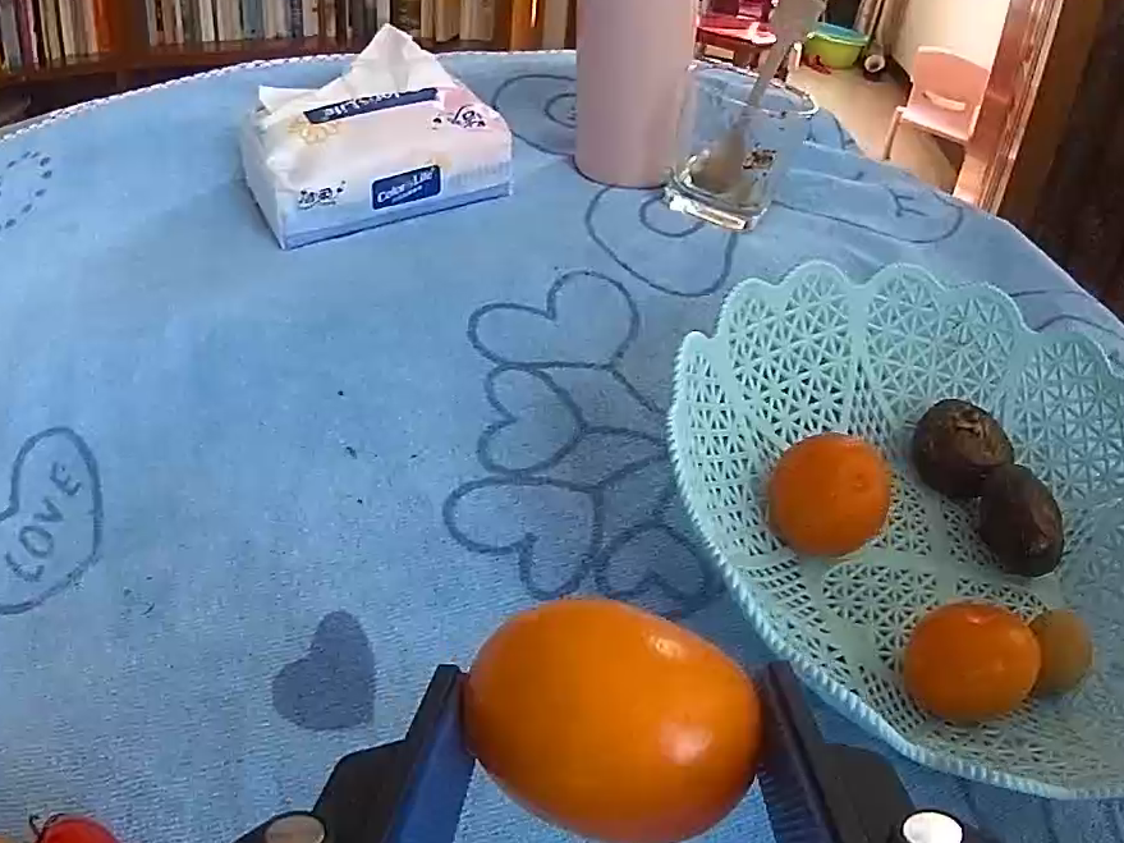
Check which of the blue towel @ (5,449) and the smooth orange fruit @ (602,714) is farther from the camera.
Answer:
blue towel
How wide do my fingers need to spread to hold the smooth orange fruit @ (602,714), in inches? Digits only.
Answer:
1.7
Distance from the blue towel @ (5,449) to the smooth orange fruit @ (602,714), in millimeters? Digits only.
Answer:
273
